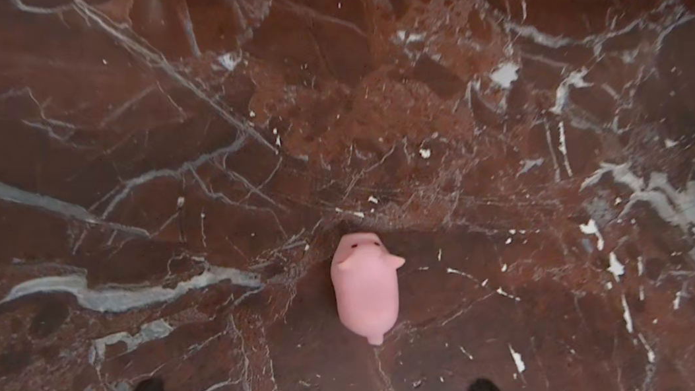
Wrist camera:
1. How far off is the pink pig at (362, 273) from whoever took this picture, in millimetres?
206mm
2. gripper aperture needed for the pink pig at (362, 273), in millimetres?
30mm
